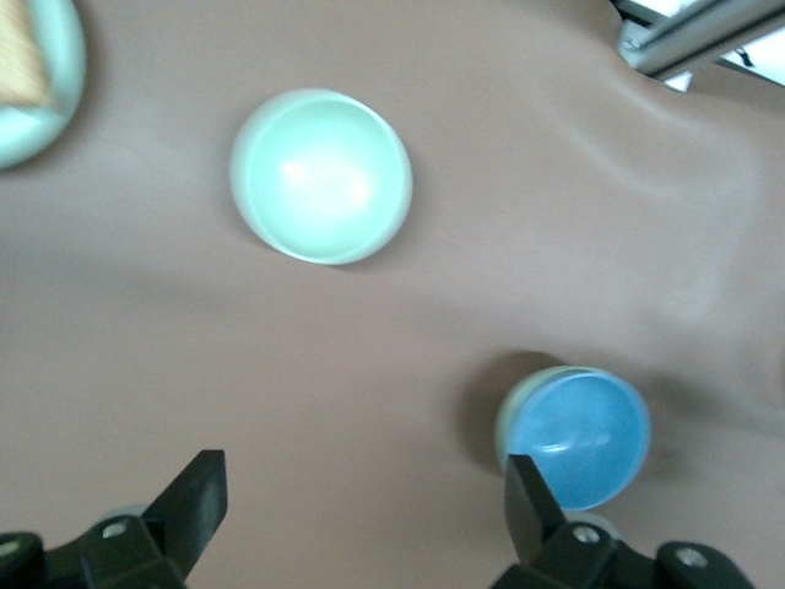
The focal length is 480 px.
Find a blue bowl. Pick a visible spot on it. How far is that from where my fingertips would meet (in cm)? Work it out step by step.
Where the fingertips would meet: pixel (366, 479), depth: about 16.4 cm
Blue bowl: pixel (579, 420), depth: about 45.3 cm
Ahead = object depth - fingertip depth = 45.3 - 16.4 = 28.9 cm
Right of the fingertips: about 18.5 cm
Down from the fingertips: about 5.3 cm
Total distance = sqrt(ahead^2 + right^2 + down^2) = sqrt(28.9^2 + 18.5^2 + 5.3^2) = 34.7 cm
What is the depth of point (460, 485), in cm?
48.5
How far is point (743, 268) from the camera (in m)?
0.498
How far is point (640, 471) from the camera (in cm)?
51.1
